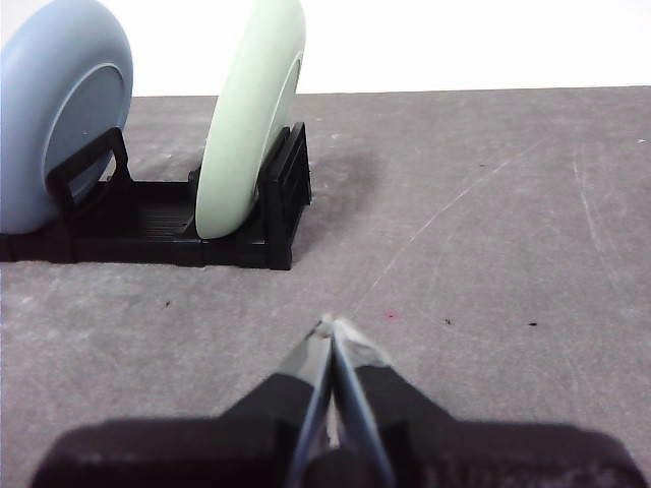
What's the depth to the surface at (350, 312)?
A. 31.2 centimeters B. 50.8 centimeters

A.

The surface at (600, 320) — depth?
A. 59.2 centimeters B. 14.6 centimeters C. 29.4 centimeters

C.

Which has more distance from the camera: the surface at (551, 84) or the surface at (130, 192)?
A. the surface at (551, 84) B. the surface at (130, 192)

A.

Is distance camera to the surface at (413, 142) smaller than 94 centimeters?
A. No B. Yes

B.

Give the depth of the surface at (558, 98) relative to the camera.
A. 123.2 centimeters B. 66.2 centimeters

B.

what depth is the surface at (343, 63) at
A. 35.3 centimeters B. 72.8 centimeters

B.

